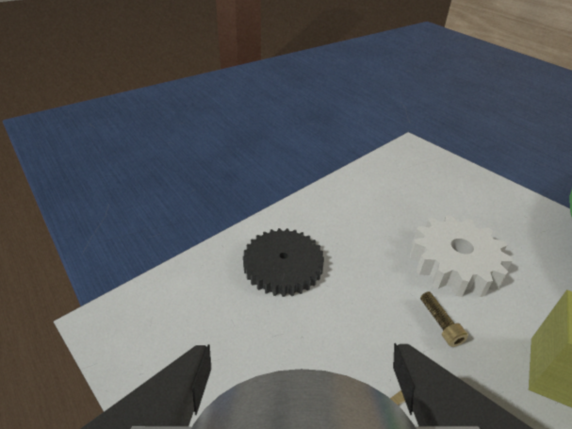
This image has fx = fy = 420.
**How far back from the lens is the gear near 283,262 (inches)?**
roughly 10.6 inches

**Would you say the bolt near 441,318 is behind the point at 552,165, depth-wise, from the camera's view? Reply YES or NO.**
NO

**How far away does the point at 223,21 sit from the point where this was shot (inches)?**
roughly 76.1 inches

**Is it the point at 318,77 or the point at 18,383 that's closer to the camera?**
the point at 318,77

